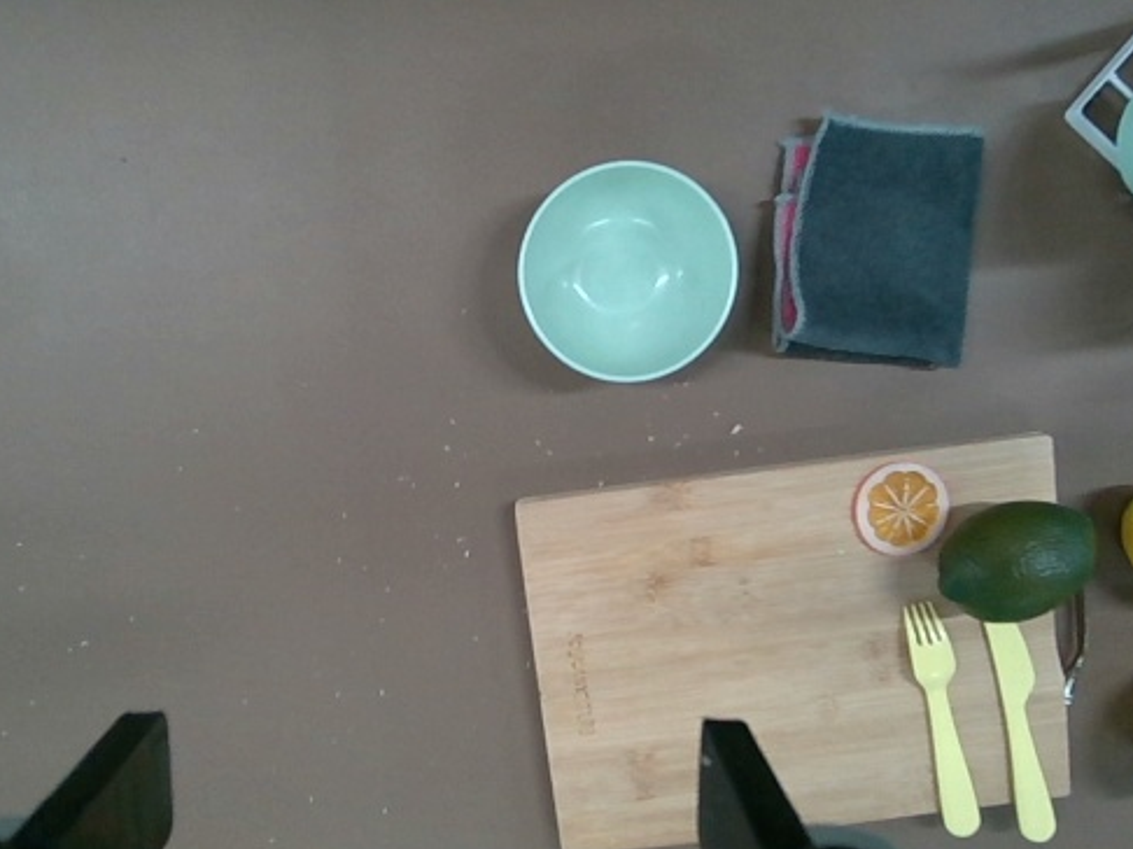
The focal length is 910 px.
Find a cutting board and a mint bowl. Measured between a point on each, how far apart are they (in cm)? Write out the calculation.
Cutting board: pixel (726, 595), depth ≈ 55.5 cm
Mint bowl: pixel (628, 262), depth ≈ 53.0 cm
Offset across the image ≈ 21.1 cm
Depth offset = 55.5 − 53.0 = 2.5 cm
Distance = √(offset across the image² + depth offset²) = √(21.1² + 2.5²) = 21.2 cm
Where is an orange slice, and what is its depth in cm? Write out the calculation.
Position in the image: (903, 507)
Edges: (854, 508), (949, 508)
Size in the image = 949 − 854 = 95 px
True size ≈ 5.8 cm
Distance from the camera = focal length × true size / size in the image = 910 × 5.8 / 95 = 55.6 cm
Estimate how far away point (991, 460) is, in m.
0.542
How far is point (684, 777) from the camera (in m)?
0.571
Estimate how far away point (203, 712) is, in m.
0.587
